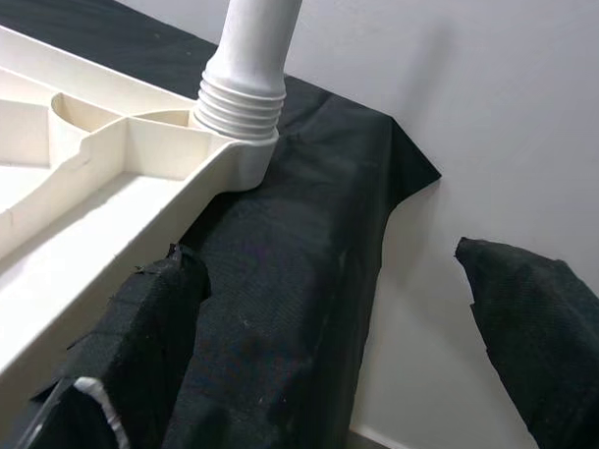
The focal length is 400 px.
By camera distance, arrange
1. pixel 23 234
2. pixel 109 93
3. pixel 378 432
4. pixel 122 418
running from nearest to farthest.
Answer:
pixel 122 418
pixel 23 234
pixel 109 93
pixel 378 432

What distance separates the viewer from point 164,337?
0.079 meters

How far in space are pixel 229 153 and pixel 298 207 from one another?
0.063 meters

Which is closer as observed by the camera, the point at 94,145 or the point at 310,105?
the point at 94,145

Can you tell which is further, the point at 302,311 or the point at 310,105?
the point at 310,105

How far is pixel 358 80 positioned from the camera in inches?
20.86

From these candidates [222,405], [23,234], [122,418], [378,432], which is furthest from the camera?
[378,432]

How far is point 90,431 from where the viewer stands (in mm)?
61

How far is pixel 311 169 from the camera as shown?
0.348 meters

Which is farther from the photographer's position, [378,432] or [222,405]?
[378,432]

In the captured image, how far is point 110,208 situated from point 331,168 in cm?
19.2

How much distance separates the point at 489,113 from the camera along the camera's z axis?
500 mm

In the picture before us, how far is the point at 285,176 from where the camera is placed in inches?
12.66

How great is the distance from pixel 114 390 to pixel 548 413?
7.4 centimetres

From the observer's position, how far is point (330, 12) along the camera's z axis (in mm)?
504

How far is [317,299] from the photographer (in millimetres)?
222

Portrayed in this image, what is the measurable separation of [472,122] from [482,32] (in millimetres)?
105

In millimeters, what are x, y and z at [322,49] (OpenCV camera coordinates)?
(30, -231, 526)

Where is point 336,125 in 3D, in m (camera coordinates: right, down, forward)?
(0.042, -0.114, 0.461)

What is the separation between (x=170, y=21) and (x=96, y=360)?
1.994 ft

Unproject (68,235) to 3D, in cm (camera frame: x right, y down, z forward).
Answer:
(-12.2, 0.6, 21.4)

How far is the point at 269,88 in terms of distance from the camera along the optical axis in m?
0.267

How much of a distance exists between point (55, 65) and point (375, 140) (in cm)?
31.3
